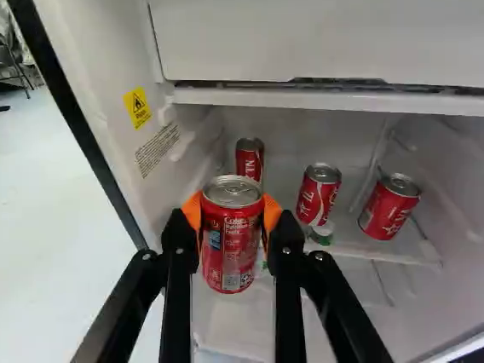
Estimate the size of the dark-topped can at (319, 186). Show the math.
Real span ≈ 11.1 cm
Edge pixels: (307, 224), (327, 164)
Span in pixels = √((327 - 307)² + (224 - 164)²) = 63 px
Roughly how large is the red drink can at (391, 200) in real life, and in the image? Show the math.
Real span ≈ 10.7 cm
Edge pixels: (368, 234), (408, 177)
Span in pixels = √((408 - 368)² + (234 - 177)²) = 70 px
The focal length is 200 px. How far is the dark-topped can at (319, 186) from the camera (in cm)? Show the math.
Distance = focal length · real span / span in pixels = 200 · 11.1 / 63 = 35.2 cm
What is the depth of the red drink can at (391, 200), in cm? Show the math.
Distance = focal length · real span / span in pixels = 200 · 10.7 / 70 = 30.6 cm
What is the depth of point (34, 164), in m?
1.26
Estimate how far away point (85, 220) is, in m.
0.90
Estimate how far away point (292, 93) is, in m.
0.20
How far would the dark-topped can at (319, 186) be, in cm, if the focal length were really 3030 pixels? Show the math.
Distance = focal length · real span / span in pixels = 3030 · 11.1 / 63 = 533.9 cm
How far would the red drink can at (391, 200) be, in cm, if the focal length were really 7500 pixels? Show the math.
Distance = focal length · real span / span in pixels = 7500 · 10.7 / 70 = 1146.4 cm
